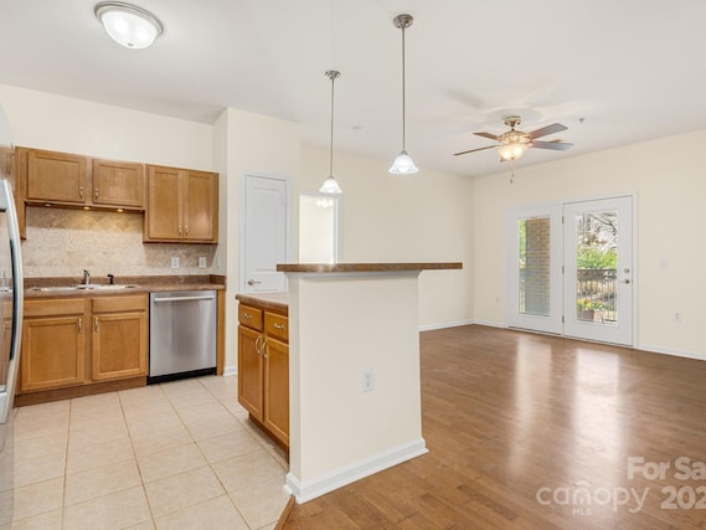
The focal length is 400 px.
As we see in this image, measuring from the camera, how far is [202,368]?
3960 millimetres

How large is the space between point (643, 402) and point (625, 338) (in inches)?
98.6

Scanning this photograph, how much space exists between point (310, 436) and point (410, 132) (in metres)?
3.87

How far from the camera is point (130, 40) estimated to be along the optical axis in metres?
2.64

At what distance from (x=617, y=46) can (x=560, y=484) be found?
2.99m

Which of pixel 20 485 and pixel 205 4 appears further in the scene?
pixel 205 4

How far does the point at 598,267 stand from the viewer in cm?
556

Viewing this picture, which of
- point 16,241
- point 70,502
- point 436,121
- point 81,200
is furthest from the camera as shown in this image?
point 436,121

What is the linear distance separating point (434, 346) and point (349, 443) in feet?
11.4

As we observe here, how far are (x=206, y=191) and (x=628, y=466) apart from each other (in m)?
4.16

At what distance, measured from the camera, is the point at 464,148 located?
5.47 m

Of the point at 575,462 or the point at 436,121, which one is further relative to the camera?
the point at 436,121

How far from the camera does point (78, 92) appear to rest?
370 cm

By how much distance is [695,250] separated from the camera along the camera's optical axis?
15.4 feet

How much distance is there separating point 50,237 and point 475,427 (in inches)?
161

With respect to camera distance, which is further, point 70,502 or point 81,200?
point 81,200

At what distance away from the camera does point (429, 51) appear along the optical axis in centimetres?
297

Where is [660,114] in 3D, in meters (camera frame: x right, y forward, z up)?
(3.28, 4.16, 1.60)

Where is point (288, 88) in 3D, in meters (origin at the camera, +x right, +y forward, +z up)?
(-0.59, 3.65, 1.62)

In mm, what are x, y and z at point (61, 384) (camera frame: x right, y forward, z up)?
(-2407, 3305, -985)

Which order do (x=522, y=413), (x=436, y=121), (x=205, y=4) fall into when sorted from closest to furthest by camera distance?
(x=205, y=4), (x=522, y=413), (x=436, y=121)

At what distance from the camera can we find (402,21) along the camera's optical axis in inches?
102

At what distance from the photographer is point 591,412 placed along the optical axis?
2970 millimetres
